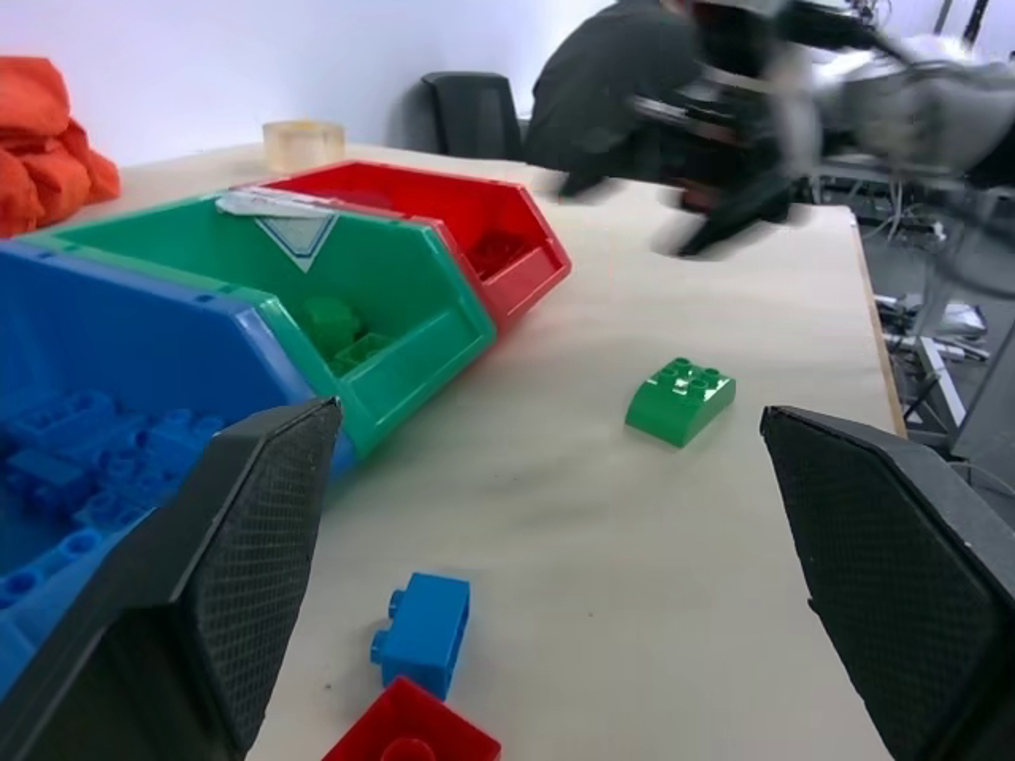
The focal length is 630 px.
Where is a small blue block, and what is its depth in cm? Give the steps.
Position in the image: (428, 611)
Edges: (392, 626), (460, 643)
Size in the image = √((460 - 392)² + (643 - 626)²) = 70 px
Actual size ≈ 2.0 cm
Depth = focal length × actual size / size in the image = 630 × 2.0 / 70 = 18.0 cm
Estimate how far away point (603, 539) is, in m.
0.231
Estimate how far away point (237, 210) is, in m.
0.328
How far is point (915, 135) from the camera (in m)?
0.307
